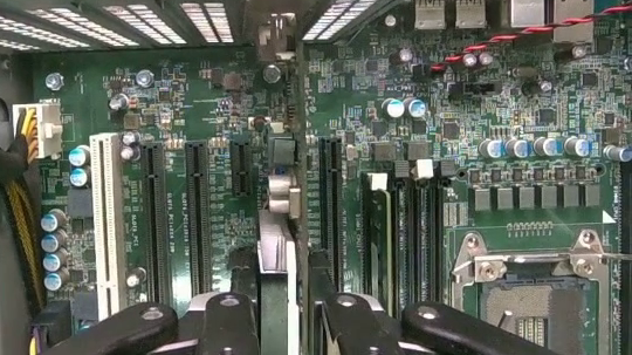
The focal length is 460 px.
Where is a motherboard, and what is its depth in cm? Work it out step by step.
Location: (461, 181)
Opposite edges: (41, 162), (621, 194)
Span in pixels = √((621 - 41)² + (194 - 162)²) = 581 px
Real span ≈ 27.6 cm
Distance = focal length × real span / span in pixels = 460 × 27.6 / 581 = 21.9 cm
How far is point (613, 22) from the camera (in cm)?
21.5
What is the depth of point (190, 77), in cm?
21.4
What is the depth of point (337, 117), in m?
0.215
